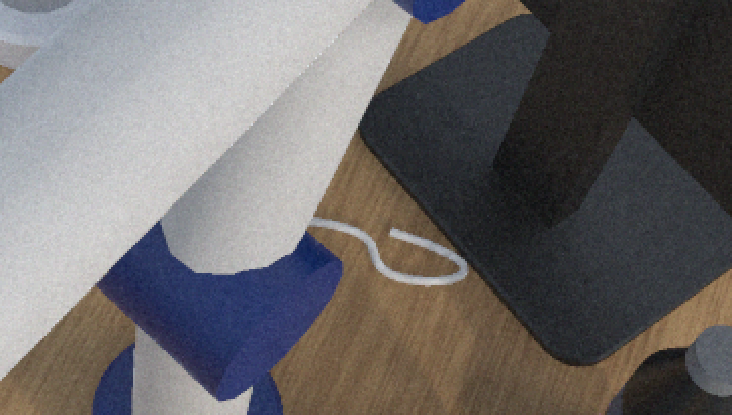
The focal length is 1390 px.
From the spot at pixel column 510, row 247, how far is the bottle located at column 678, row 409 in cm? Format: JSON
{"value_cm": 20.4}
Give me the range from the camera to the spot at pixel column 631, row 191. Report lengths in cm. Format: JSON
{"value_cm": 89.1}
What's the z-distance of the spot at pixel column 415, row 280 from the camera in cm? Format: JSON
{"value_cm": 83.8}
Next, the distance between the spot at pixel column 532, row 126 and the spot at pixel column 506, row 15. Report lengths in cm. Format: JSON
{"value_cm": 15.8}
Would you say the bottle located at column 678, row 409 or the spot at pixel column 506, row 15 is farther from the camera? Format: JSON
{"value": "spot at pixel column 506, row 15"}
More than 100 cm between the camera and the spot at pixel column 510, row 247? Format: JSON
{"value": false}
